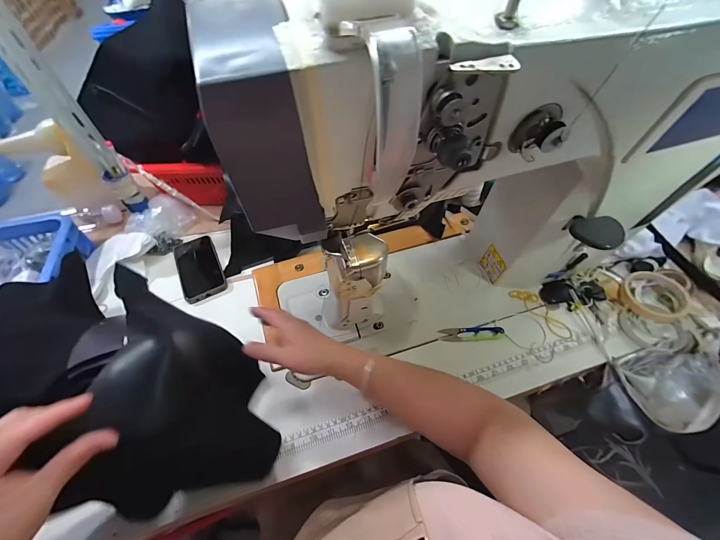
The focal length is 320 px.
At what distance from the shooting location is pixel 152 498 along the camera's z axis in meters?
0.34

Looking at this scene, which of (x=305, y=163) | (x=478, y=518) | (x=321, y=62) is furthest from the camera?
(x=478, y=518)

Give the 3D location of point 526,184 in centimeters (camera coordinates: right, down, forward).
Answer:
(21.1, -10.7, 40.1)

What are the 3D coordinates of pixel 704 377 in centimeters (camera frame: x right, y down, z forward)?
(50.8, 15.8, 47.0)

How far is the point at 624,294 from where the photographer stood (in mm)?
527

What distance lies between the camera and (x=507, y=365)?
47.9cm

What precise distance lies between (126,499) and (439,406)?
0.34 meters

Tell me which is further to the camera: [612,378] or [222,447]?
[612,378]

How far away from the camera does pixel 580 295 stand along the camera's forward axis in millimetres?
535

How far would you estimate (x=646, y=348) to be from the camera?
0.48 meters

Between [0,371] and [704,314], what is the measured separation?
3.305 ft

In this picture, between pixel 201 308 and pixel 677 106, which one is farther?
pixel 201 308

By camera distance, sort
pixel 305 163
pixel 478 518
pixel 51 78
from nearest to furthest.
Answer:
pixel 305 163
pixel 478 518
pixel 51 78

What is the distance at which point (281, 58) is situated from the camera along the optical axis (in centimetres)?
16.3

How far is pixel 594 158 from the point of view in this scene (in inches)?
11.97

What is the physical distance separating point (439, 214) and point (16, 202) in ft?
8.54

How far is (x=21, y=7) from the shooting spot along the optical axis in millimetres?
430

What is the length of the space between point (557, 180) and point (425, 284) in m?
0.26

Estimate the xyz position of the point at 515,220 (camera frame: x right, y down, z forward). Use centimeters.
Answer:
(21.9, -7.0, 44.9)

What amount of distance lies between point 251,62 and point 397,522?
0.34 metres

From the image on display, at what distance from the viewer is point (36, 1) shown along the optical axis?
0.44 meters

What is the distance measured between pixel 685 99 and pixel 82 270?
31.03 inches

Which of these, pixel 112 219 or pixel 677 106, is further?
pixel 112 219
